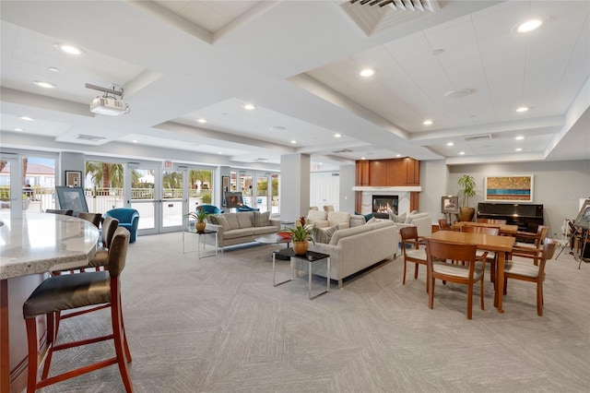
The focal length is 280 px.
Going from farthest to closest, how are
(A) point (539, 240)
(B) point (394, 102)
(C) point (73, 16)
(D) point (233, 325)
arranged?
1. (A) point (539, 240)
2. (B) point (394, 102)
3. (D) point (233, 325)
4. (C) point (73, 16)

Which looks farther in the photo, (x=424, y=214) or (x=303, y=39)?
(x=424, y=214)

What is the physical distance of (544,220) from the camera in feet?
26.8

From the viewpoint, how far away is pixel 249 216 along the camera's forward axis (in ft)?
23.2

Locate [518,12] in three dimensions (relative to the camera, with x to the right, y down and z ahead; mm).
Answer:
(1568, -1290, 1957)

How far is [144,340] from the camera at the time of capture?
2486mm

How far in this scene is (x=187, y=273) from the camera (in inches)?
178

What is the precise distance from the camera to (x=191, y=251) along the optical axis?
6.17m

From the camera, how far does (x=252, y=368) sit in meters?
2.15

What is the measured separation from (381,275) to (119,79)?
4.45 m

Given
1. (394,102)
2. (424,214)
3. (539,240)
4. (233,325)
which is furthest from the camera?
(424,214)

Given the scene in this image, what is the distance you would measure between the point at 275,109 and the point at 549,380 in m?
3.64

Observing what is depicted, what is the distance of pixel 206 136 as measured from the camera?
5719mm

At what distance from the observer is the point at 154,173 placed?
28.9ft

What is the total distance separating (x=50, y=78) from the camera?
316 centimetres

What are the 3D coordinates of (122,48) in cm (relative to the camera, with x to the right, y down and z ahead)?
(-133, -114, 214)

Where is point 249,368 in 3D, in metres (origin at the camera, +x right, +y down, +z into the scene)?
(-0.35, 1.32, 2.15)

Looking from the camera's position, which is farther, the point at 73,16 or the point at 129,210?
the point at 129,210

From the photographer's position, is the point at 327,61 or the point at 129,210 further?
the point at 129,210

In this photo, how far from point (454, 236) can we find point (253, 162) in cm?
824

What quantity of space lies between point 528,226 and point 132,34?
1018cm

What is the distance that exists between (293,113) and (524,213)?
8.30 metres

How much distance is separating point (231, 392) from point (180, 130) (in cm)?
462
